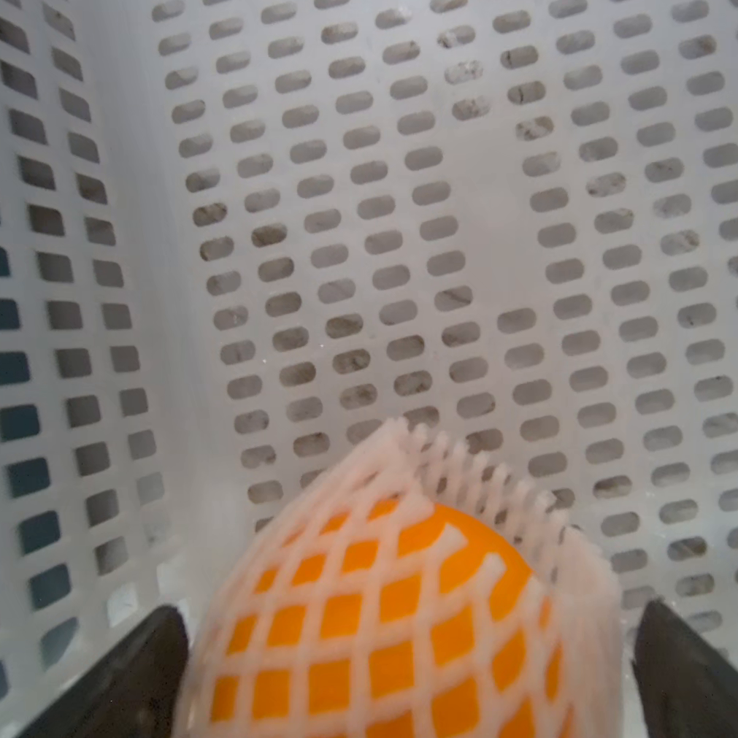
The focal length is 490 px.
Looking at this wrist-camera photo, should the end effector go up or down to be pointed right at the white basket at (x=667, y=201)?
up
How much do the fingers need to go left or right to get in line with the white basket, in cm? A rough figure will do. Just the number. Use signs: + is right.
+7
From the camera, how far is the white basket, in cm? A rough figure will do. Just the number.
14
